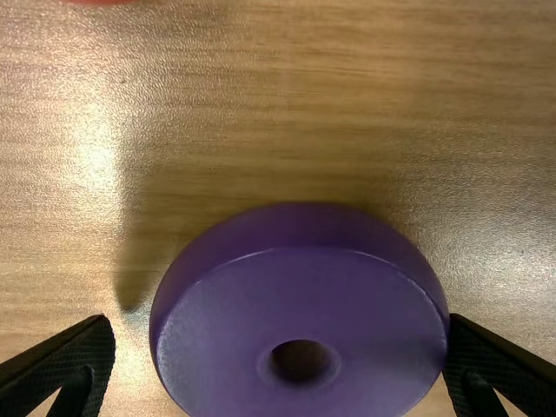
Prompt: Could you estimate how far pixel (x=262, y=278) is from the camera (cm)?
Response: 7.1 centimeters

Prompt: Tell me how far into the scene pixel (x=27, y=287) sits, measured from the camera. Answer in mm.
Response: 97 millimeters

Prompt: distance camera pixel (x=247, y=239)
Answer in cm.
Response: 7.3 centimeters

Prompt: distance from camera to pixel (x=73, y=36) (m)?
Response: 0.068 meters

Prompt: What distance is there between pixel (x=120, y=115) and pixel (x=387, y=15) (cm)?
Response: 6.0 centimeters

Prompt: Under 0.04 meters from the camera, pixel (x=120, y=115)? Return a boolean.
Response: false

